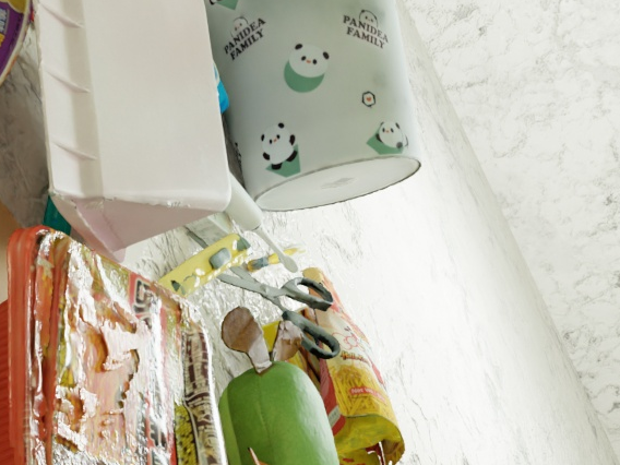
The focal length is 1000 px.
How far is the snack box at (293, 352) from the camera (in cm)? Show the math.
Edges: (266, 323), (316, 385)
Real size: about 8.1 cm
Size in pixels = sqrt((316 - 266)^2 + (385 - 323)^2) = 80 px
Distance from the camera = focal length * real size / size in pixels = 1000 * 8.1 / 80 = 101.2 cm
